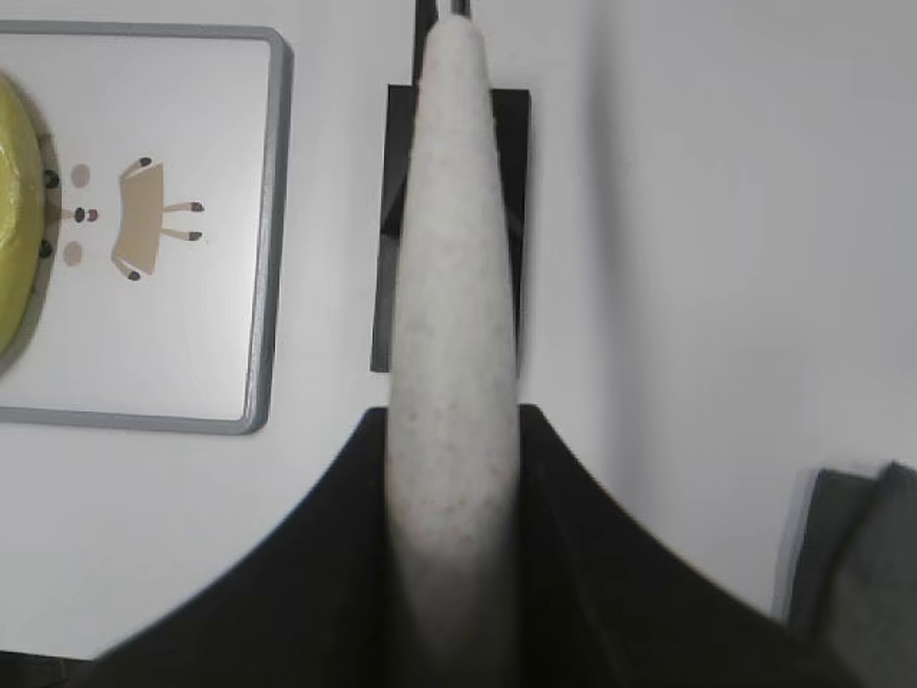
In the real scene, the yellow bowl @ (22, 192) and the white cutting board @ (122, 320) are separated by 8 cm, point to point.
